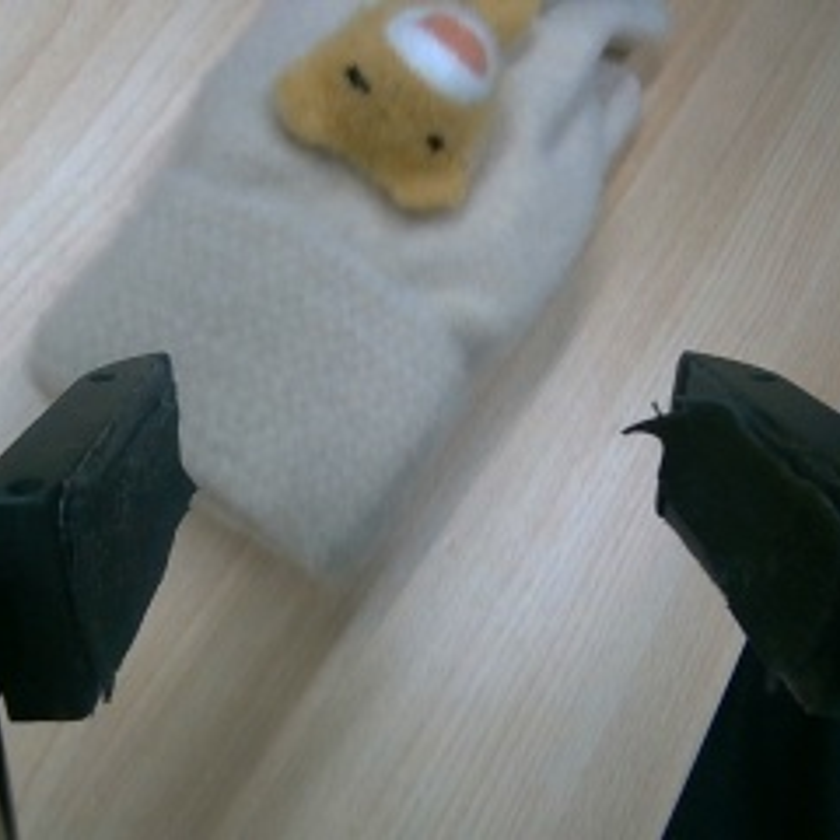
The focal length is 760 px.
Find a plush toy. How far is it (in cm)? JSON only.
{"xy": [386, 92], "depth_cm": 13.7}
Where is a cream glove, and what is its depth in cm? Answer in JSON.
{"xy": [330, 306], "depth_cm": 14.7}
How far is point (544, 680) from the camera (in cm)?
16.7
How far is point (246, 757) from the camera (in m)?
0.151
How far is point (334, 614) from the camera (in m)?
0.162
